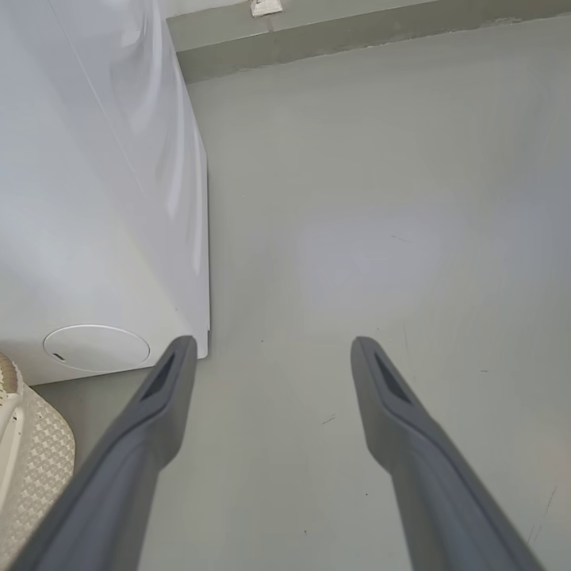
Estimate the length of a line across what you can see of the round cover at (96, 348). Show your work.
Physical size ≈ 10.5 cm
Edge pixels: (43, 341), (149, 355)
Apparent size = sqrt((149 - 43)^2 + (355 - 341)^2) = 107 px
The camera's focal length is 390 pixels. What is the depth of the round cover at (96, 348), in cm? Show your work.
Depth = focal length * physical size / apparent size = 390 * 10.5 / 107 = 38.3 cm
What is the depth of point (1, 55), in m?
0.184
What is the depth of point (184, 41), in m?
0.834
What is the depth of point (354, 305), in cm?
46.9
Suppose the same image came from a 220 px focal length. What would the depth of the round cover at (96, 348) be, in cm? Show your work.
Depth = focal length * physical size / apparent size = 220 * 10.5 / 107 = 21.6 cm
